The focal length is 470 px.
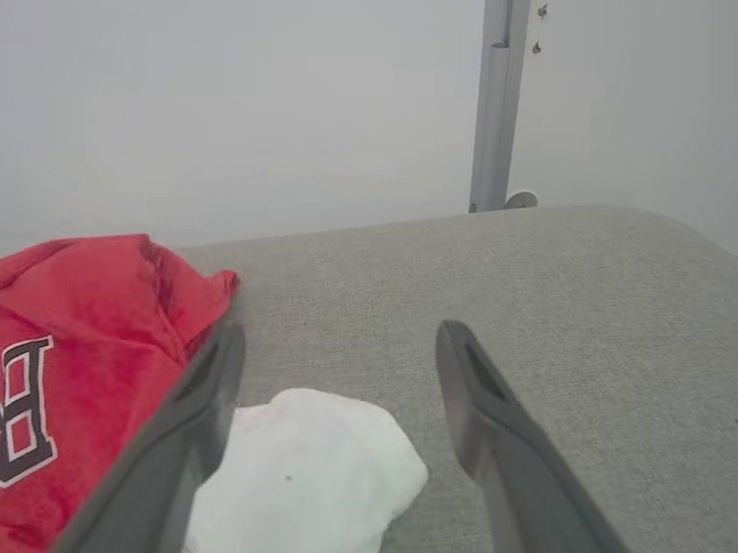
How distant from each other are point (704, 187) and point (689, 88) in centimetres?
17.2

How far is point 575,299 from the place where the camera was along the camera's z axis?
1.079ft

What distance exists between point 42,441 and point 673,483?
0.281m

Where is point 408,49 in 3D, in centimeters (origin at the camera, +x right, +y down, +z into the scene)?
(4.1, -23.8, 49.5)

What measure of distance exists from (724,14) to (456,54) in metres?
0.374

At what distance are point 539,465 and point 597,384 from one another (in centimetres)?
22.1

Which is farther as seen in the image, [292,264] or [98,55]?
[98,55]

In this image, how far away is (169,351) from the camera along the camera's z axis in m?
0.236

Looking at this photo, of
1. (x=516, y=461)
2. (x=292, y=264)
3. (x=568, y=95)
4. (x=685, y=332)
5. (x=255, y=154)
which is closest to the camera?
(x=516, y=461)

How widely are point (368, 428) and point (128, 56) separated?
448 millimetres

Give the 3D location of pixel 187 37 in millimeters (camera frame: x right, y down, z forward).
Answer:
(-179, -237, 448)

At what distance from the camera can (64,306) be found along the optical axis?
23.5cm

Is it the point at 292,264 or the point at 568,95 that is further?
the point at 568,95

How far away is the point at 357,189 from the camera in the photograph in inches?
22.79

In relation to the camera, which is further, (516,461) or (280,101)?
(280,101)

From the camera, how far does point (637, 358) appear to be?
286 mm

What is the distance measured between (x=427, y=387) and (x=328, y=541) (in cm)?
11.5

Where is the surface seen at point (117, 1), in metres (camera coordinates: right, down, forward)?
(-0.237, -0.260, 0.419)

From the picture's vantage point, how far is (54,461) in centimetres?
20.0

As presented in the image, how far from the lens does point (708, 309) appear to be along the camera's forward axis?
323mm

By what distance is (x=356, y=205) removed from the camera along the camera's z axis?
590 mm

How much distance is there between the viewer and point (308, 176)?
557mm

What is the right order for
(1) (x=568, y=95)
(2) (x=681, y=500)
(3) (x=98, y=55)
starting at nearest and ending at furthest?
(2) (x=681, y=500)
(3) (x=98, y=55)
(1) (x=568, y=95)
